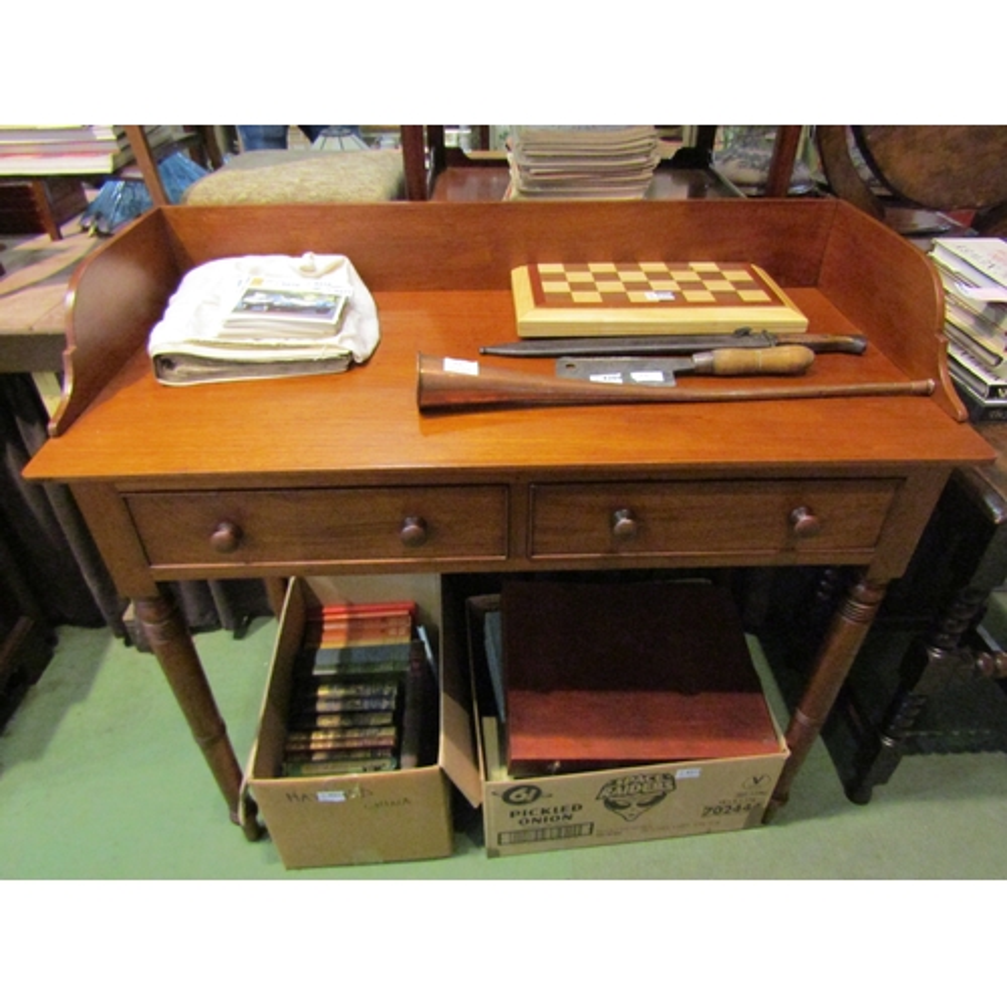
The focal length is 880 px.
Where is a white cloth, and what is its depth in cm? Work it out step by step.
Location: (222, 297)
Opposite edges: (152, 331), (375, 307)
Apparent span = √((375 − 152)² + (331 − 307)²) = 224 px
Physical span ≈ 25.4 cm
Depth = focal length × physical span / apparent span = 880 × 25.4 / 224 = 99.8 cm
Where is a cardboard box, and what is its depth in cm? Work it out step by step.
Location: (607, 790)
Opposite edges: (482, 770), (764, 810)
Apparent span = √((764 − 482)² + (810 − 770)²) = 285 px
Physical span ≈ 38.1 cm
Depth = focal length × physical span / apparent span = 880 × 38.1 / 285 = 117.6 cm
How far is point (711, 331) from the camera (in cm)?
104.3
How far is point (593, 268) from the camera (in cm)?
114.7
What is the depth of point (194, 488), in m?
0.87
